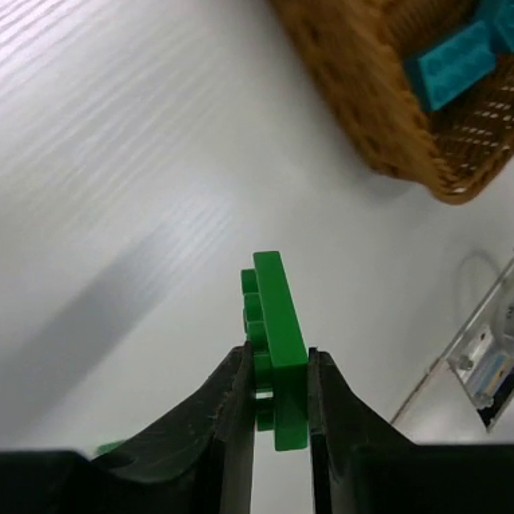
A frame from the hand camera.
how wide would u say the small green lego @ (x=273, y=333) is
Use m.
around 0.015 metres

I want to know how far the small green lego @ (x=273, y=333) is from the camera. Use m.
around 0.146 metres

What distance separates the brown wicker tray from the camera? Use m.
around 0.228 metres

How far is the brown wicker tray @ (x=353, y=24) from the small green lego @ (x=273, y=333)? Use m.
around 0.155 metres

